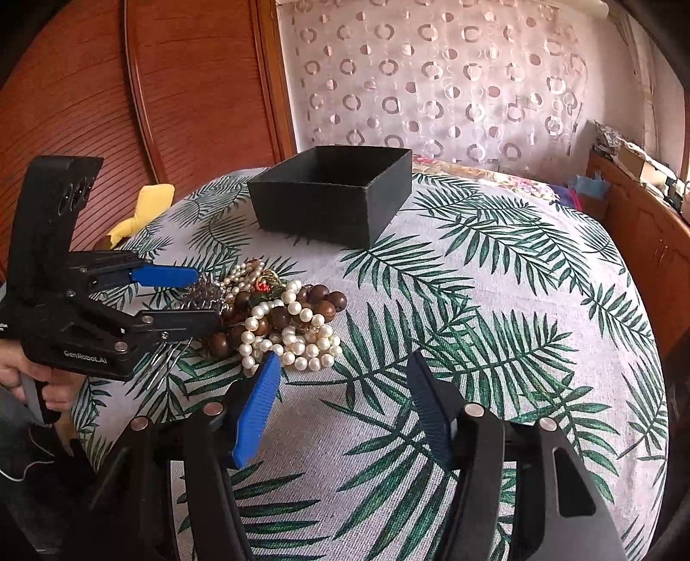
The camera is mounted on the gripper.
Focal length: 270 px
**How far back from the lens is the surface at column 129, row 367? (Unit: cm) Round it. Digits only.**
9

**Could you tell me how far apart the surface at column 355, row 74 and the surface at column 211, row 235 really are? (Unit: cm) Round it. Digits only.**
204

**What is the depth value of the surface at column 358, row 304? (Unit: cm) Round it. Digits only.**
18

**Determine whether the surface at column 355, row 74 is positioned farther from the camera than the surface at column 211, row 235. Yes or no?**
yes

